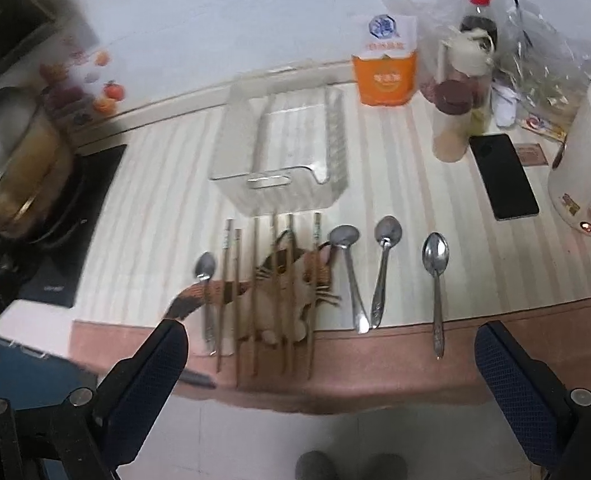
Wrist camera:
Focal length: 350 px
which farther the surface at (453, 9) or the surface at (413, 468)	the surface at (413, 468)
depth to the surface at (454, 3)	42 centimeters
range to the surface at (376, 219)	48 centimeters
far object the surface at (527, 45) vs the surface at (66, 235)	the surface at (66, 235)
